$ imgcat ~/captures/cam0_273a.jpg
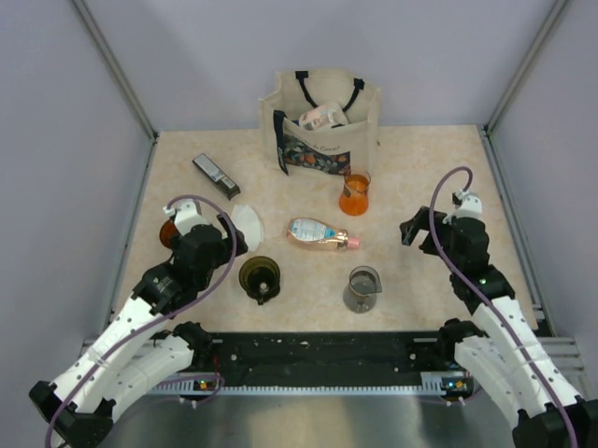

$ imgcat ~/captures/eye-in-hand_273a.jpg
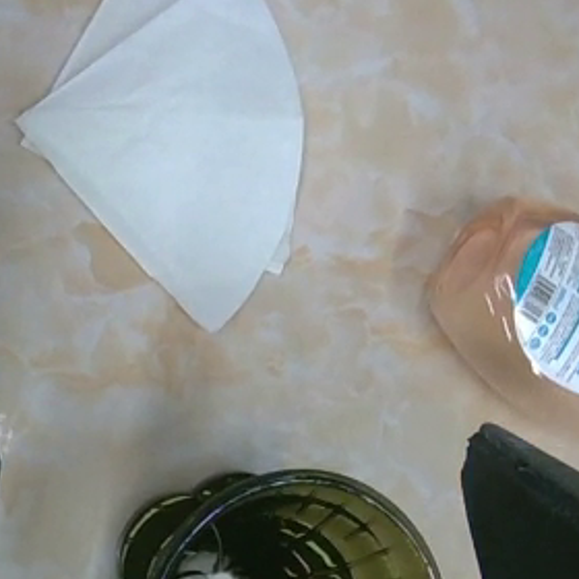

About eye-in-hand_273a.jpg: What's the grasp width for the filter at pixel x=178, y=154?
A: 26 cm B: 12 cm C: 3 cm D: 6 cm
B: 12 cm
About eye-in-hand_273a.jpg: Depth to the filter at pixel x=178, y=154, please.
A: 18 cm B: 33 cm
B: 33 cm
